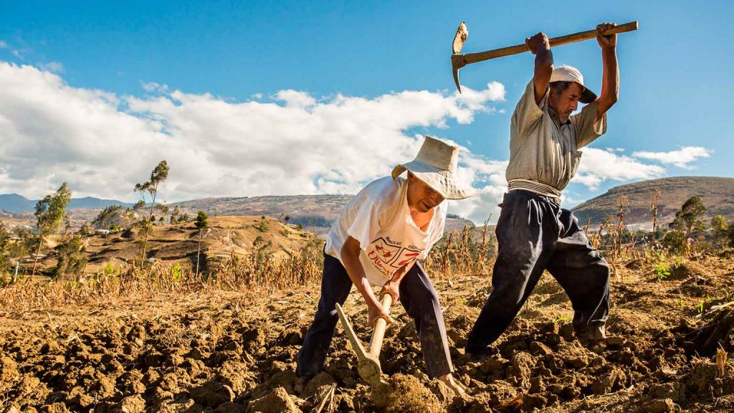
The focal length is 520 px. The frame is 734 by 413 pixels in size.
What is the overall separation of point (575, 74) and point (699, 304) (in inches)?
76.1

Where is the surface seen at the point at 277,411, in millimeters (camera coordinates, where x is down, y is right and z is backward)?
(940, -412, -2402)

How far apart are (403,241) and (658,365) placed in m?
1.49

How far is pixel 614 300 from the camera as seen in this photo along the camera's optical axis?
14.3 ft

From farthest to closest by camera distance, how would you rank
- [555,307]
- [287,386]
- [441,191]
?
1. [555,307]
2. [287,386]
3. [441,191]

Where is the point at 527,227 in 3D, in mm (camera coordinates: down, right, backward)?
(122, 931, -3035)

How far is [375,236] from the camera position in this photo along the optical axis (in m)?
2.80

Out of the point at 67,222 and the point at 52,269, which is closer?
the point at 52,269

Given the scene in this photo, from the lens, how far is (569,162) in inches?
130

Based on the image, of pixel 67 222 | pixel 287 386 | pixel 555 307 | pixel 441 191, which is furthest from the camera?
pixel 67 222

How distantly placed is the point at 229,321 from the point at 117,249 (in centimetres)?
7198

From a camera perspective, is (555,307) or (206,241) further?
(206,241)

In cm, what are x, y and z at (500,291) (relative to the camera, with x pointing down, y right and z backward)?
(49, 77, -301)

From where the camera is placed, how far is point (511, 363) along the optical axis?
2957mm

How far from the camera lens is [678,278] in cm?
509

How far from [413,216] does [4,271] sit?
39.0 meters

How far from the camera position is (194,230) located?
7625 centimetres

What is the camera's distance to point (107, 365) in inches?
142

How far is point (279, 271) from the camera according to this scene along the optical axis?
9500mm

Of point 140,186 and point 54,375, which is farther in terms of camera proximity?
point 140,186

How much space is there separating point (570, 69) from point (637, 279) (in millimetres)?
3266

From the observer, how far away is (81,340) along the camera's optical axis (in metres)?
4.27

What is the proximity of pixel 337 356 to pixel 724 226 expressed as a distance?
27786 millimetres
